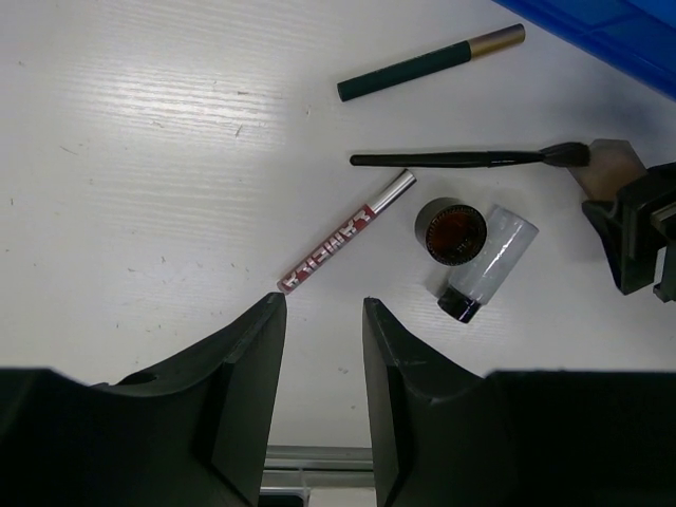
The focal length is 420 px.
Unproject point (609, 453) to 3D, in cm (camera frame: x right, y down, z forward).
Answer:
(2.0, 1.4, 3.0)

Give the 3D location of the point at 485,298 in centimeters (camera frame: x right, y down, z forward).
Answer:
(11.2, 3.1, 31.4)

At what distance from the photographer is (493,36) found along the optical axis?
27.8 cm

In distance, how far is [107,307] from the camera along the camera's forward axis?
0.320 m

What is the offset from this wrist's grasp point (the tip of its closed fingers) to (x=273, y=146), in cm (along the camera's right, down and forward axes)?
(-4.0, -9.6, 14.5)

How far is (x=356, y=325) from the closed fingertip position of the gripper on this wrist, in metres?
0.203

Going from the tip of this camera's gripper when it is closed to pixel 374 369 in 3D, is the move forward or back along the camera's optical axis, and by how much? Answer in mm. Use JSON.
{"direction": "back", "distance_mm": 46}

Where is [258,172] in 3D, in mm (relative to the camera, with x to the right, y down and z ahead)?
(-58, -61, 300)

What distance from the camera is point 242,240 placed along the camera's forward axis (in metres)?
0.314

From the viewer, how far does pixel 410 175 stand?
301mm

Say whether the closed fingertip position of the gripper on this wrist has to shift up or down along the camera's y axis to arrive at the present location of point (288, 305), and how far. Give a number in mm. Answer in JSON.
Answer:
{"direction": "down", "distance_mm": 22}

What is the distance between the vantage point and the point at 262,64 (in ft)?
0.911

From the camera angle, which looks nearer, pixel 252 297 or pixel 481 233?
pixel 481 233

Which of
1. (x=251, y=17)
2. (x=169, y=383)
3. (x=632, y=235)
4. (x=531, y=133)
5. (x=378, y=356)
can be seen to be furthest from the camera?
(x=531, y=133)

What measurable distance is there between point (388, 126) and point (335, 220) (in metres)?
0.078

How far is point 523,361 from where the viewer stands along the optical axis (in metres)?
0.377

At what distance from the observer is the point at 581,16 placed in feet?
0.839

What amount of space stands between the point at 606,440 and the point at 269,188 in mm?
290

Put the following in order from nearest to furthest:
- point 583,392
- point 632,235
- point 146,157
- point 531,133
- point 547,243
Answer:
1. point 583,392
2. point 632,235
3. point 146,157
4. point 531,133
5. point 547,243

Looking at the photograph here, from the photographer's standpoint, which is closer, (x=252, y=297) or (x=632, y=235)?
(x=632, y=235)

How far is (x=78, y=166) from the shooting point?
286mm

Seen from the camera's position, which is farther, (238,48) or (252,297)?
(252,297)

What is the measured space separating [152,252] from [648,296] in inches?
16.66

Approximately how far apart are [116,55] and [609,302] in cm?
43.4

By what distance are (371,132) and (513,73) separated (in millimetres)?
111

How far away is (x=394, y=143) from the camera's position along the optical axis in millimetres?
302

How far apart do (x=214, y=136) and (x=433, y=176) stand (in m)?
0.162
